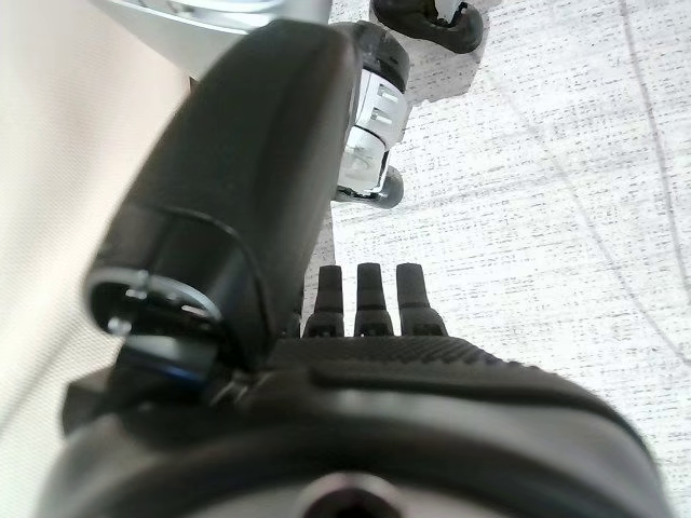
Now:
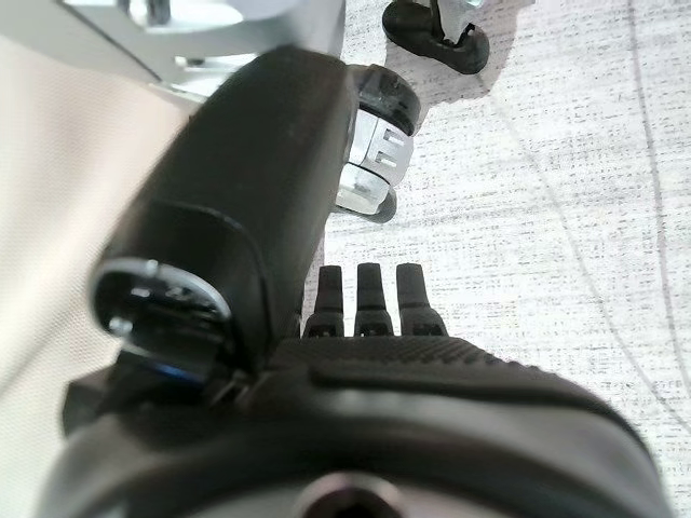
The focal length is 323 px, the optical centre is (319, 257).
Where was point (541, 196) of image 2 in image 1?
[549, 167]
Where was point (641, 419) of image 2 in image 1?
[670, 382]
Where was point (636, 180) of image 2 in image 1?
[642, 143]
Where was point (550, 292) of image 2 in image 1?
[566, 263]
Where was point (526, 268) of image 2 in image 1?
[540, 240]
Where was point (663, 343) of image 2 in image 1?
[685, 304]
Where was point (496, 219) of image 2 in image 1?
[505, 194]
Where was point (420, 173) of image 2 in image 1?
[425, 154]
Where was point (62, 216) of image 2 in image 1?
[74, 209]
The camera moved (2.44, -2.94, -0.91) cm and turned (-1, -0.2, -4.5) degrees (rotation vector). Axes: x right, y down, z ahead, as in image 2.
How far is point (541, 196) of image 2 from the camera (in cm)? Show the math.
Same point in image 1: (549, 167)
Lens distortion: small
Corrected for the turn = (549, 167) rotated by (1, 0.2, 4.5) degrees = (558, 179)
Disparity in x = 558 - 541 = 17 px
Pixels from centre = 558 - 319 = 239 px
Depth = (focal length * move right - pixels from centre * move ahead) / disparity = (323 * 2.44 - 239 * (-0.91)) / 17 = (788.12 - (-217.49)) / 17 = 1005.61 / 17 = 59.2 cm
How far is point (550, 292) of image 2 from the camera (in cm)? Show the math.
Same point in image 1: (566, 263)
Lens distortion: small
Corrected for the turn = (566, 263) rotated by (1, 0.2, 4.5) degrees = (567, 277)
Disparity in x = 567 - 550 = 17 px
Pixels from centre = 567 - 319 = 248 px
Depth = (focal length * move right - pixels from centre * move ahead) / disparity = (323 * 2.44 - 248 * (-0.91)) / 17 = (788.12 - (-225.68)) / 17 = 1013.8 / 17 = 59.6 cm
